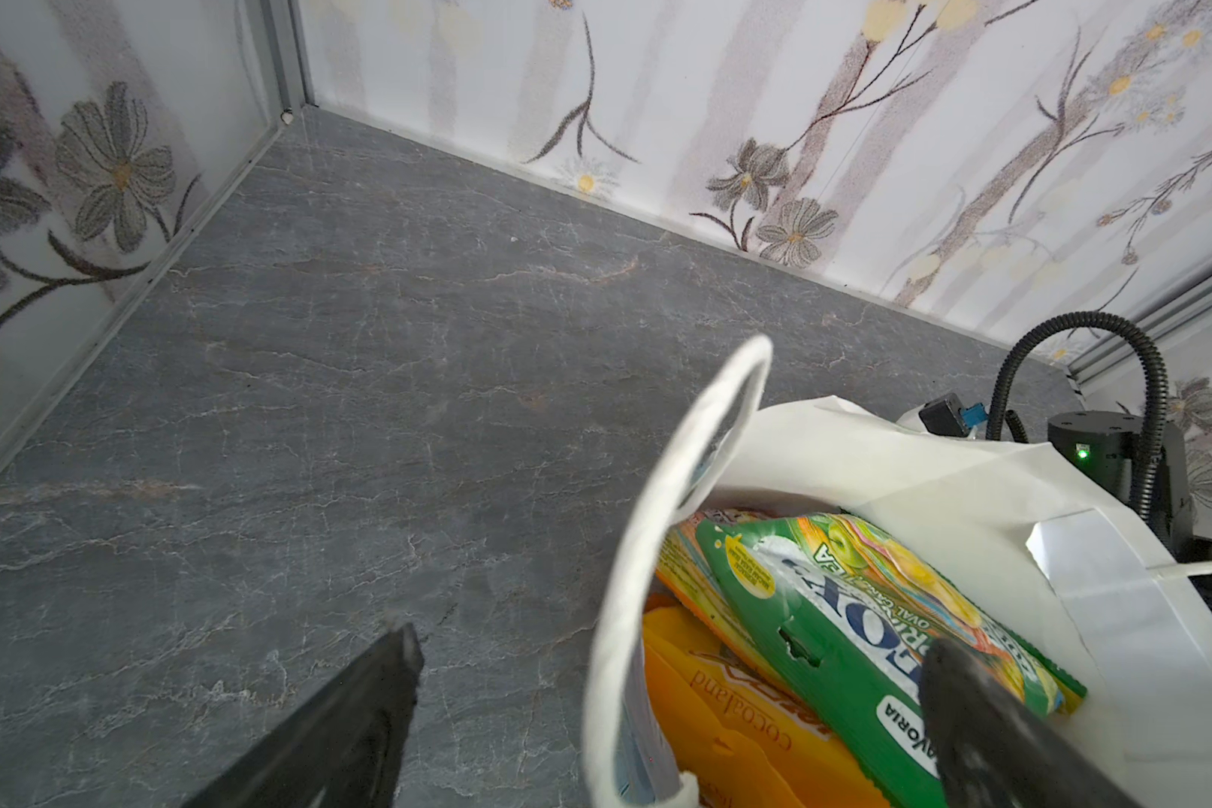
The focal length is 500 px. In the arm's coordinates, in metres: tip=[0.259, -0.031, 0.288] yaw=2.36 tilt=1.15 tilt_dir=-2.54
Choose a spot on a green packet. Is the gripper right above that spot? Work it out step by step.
Green packet: at (866, 610)
Spot straight below the gripper: (487, 741)
Error right in the image ≈ 0.113 m
Error up in the image ≈ 0.032 m
Image right, in the arm's axes = (cos(yaw), sin(yaw)) = (cos(2.36), sin(2.36)) = (-0.710, 0.704)
Image up, in the arm's axes = (-sin(yaw), cos(yaw)) = (-0.704, -0.710)
Move = error right × image right + error up × image up = 0.113 × (-0.710, 0.704) + 0.032 × (-0.704, -0.710) = (-0.103, 0.057) m
New position = tip + move = (0.259, -0.031) + (-0.103, 0.057) = (0.156, 0.026) m
Length of the move = √((-0.103)² + 0.057²) = 0.118 m
Lined up (within 0.02 m)? 0.118 ≥ 0.02, so no
